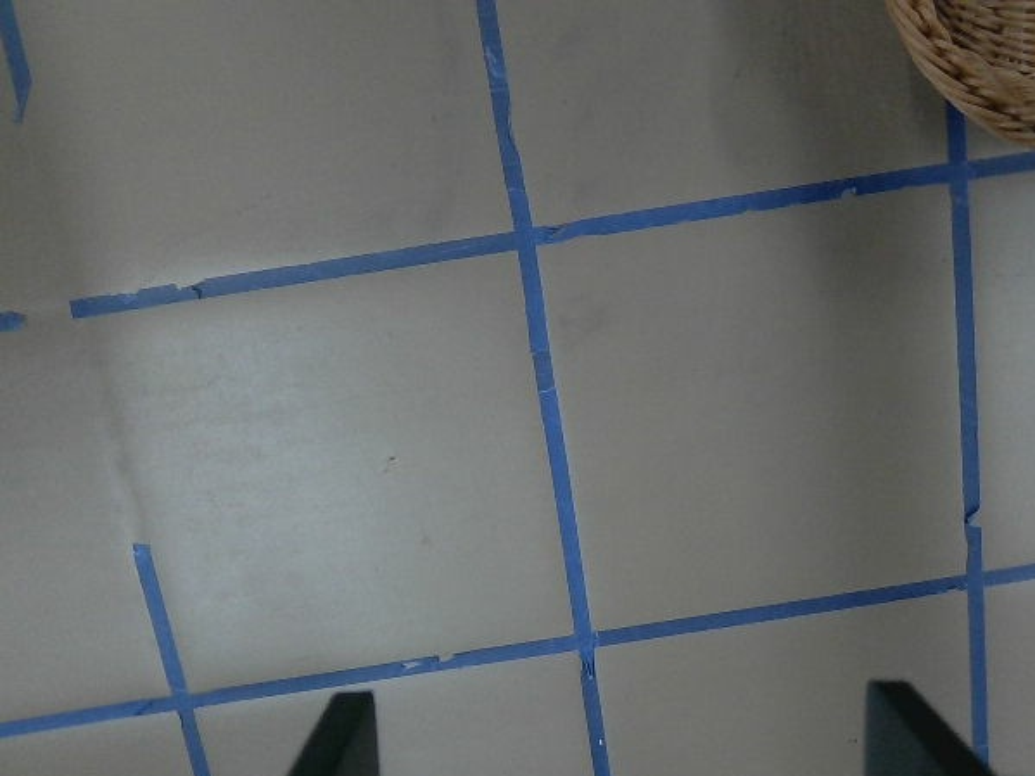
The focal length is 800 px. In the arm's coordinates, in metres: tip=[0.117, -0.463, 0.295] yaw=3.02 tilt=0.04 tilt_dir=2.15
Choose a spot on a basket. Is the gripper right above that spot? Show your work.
Basket: at (1020, 64)
Spot straight below the gripper: (566, 444)
Offset right in the picture ≈ 0.236 m
Offset up in the picture ≈ 0.194 m
Picture right, in the arm's axes = (cos(yaw), sin(yaw)) = (cos(3.02), sin(3.02)) = (-0.993, 0.121)
Picture up, in the arm's axes = (-sin(yaw), cos(yaw)) = (-0.121, -0.993)
Move = offset right × picture right + offset up × picture up = 0.236 × (-0.993, 0.121) + 0.194 × (-0.121, -0.993) = (-0.258, -0.164) m
Target = tip + move = (0.117, -0.463) + (-0.258, -0.164) = (-0.141, -0.627) m
Length of the move = √((-0.258)² + (-0.164)²) = 0.306 m
Lined up (within 0.02 m)? 0.306 ≥ 0.02, so no
